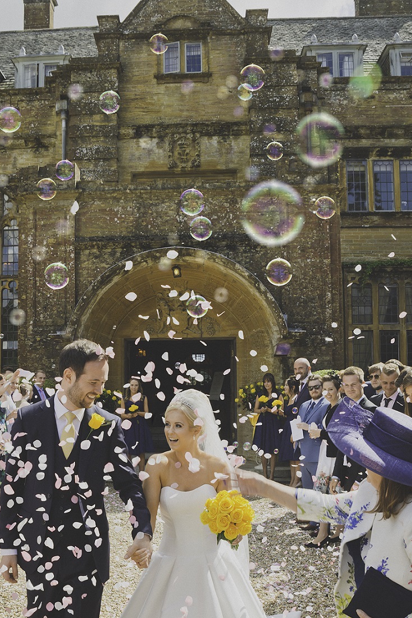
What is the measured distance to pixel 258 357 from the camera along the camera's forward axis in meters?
15.2

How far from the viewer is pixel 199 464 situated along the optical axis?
3.41m

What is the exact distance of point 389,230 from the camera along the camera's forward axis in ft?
54.6

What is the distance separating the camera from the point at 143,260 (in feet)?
46.1

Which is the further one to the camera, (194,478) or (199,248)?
(199,248)

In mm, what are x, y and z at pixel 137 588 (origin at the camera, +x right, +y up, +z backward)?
(-383, -1568, -3207)

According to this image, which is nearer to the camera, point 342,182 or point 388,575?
point 388,575

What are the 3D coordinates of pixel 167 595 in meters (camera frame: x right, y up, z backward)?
(-0.20, -1.52, -3.03)

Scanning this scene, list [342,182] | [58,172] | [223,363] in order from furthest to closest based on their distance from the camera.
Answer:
[223,363] > [342,182] > [58,172]

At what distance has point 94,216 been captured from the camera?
587 inches

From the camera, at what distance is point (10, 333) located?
16264mm

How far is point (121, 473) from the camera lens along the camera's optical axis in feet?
11.0

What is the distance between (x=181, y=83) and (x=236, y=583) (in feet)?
50.2

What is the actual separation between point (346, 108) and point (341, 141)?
3.79 feet

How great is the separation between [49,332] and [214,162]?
614cm

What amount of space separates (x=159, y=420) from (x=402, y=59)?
43.9 ft

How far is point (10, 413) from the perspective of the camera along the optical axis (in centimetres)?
785

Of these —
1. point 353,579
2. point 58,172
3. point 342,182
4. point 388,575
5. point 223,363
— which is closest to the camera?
point 388,575

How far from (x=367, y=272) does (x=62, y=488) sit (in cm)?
1410

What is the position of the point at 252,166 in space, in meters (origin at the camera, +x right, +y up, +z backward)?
(1.14, 3.55, -15.36)

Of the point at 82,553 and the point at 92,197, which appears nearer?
the point at 82,553

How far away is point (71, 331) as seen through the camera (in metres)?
14.0

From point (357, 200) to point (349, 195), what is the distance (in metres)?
0.27
